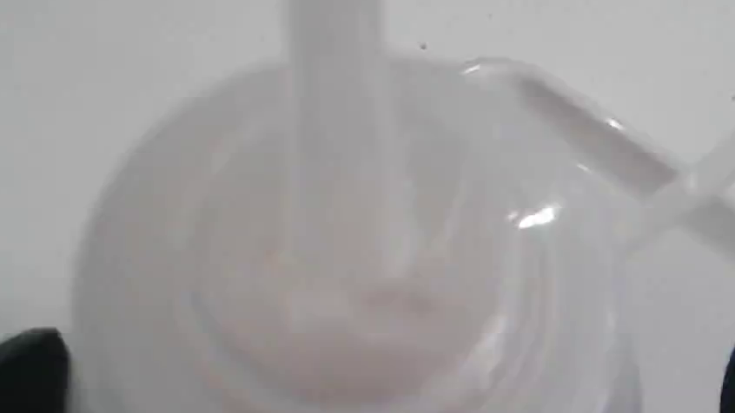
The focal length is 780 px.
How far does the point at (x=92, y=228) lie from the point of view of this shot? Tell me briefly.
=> Maybe 10.8 in.
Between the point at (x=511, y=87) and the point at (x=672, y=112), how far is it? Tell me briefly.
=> About 2.7 in, straight-line.
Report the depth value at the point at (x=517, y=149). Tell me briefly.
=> Looks like 11.9 in.
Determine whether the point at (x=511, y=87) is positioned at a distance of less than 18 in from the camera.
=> Yes.
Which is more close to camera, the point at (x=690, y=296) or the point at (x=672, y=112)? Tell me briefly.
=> That would be the point at (x=690, y=296).
